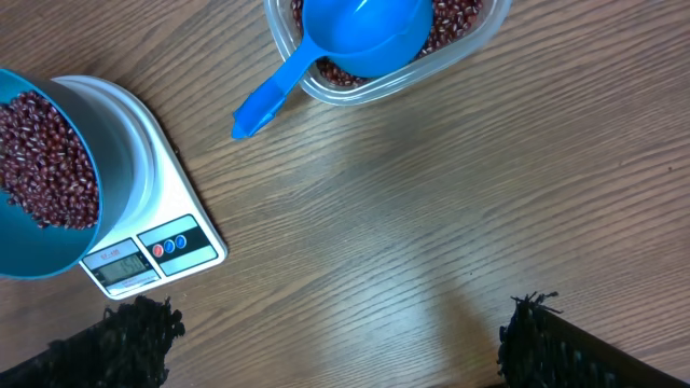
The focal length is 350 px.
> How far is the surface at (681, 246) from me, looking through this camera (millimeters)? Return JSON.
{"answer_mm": 334}
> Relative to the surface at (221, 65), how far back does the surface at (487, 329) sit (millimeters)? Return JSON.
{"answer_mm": 52}
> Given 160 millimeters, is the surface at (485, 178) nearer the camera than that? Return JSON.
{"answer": false}
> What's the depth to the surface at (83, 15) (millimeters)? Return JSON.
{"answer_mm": 320}
